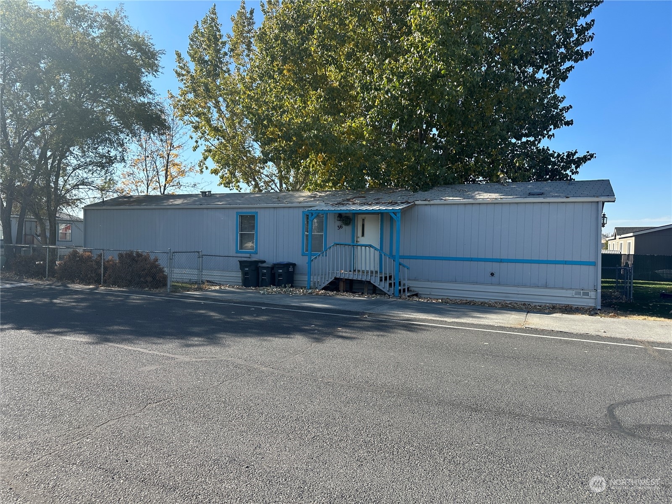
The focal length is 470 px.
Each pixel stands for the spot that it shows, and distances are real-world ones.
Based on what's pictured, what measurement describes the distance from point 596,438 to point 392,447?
1.78m

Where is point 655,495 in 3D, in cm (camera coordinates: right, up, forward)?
(212, -162, 313)

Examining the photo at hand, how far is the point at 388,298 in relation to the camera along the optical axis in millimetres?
13133

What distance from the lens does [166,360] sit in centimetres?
626

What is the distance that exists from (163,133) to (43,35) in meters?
6.24

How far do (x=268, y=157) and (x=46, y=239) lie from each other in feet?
37.8

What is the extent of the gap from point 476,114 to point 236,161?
13.0 meters

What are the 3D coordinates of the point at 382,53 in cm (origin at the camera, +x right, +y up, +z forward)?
(172, 739, 1753)

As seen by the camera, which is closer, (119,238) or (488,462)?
(488,462)

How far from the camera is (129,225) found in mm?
19750

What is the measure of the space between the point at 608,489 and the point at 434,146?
56.5ft

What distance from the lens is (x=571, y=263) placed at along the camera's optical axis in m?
12.3

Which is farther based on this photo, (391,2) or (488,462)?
(391,2)

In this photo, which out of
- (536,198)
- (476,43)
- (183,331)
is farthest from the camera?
(476,43)

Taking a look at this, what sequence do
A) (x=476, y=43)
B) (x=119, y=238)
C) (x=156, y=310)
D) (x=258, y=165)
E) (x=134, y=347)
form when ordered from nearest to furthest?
(x=134, y=347) → (x=156, y=310) → (x=476, y=43) → (x=119, y=238) → (x=258, y=165)

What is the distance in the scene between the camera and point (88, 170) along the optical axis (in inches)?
838

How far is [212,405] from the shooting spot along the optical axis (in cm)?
468

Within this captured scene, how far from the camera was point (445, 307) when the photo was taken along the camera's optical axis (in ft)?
38.5

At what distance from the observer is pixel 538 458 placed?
3648mm

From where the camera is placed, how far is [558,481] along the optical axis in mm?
3299

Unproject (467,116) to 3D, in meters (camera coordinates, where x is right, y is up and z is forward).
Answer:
(5.01, 5.18, 18.00)

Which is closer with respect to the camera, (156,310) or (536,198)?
(156,310)

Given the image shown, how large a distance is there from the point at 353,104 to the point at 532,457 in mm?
18088
